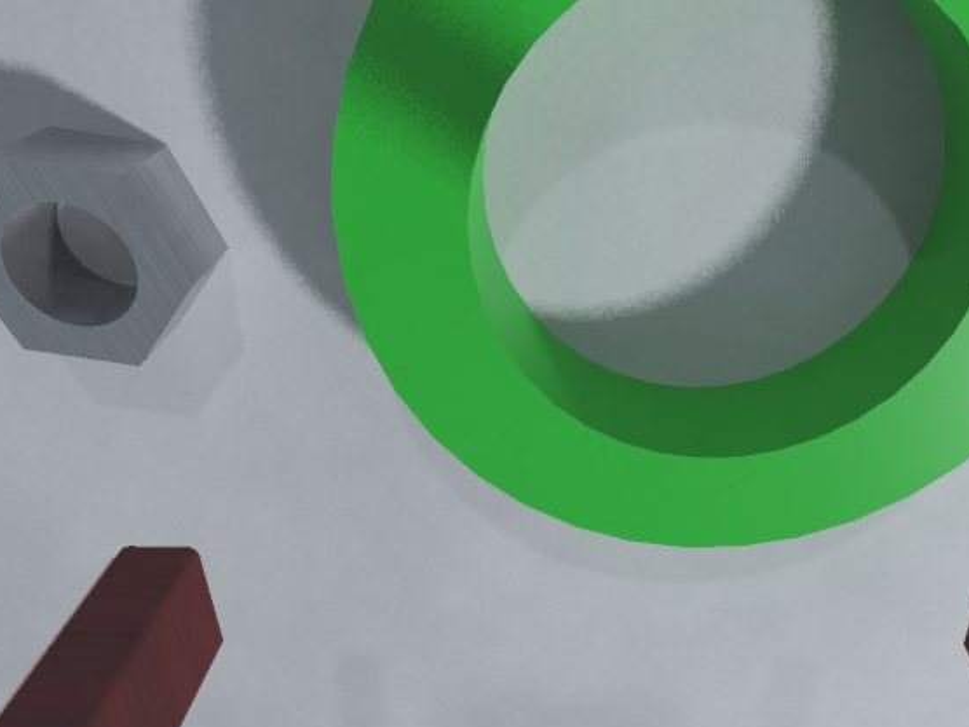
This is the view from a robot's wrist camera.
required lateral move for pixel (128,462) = left
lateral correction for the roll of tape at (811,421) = right
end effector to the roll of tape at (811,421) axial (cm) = 5.5
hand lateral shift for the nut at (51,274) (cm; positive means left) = 9.0
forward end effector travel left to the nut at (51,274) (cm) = 6.3
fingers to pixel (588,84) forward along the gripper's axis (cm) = 7.2
